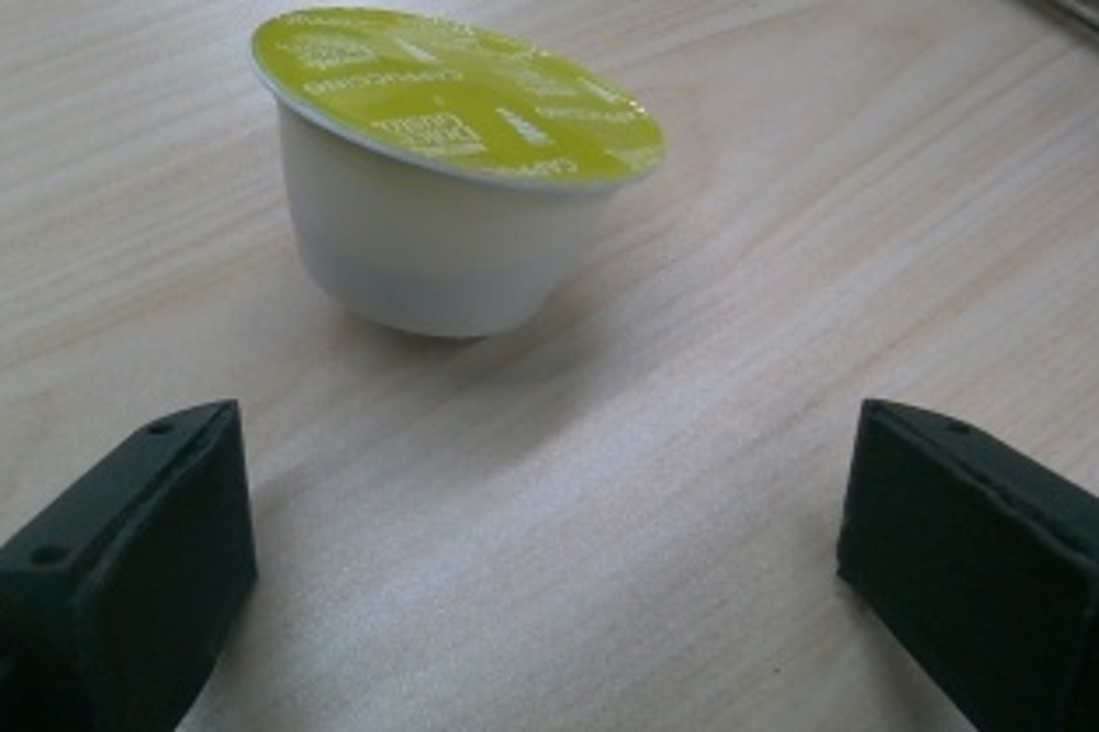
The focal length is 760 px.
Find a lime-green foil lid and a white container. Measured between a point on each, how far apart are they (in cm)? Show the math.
Lime-green foil lid: at (428, 89), depth ≈ 9.1 cm
White container: at (453, 187), depth ≈ 8.4 cm
Gap across the image ≈ 1.4 cm
Depth gap = 9.1 - 8.4 = 0.7 cm
Distance = √(gap across the image² + depth gap²) = √(1.4² + 0.7²) = 1.6 cm
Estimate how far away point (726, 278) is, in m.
0.125
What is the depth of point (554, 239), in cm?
9.5
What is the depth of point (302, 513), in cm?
10.6
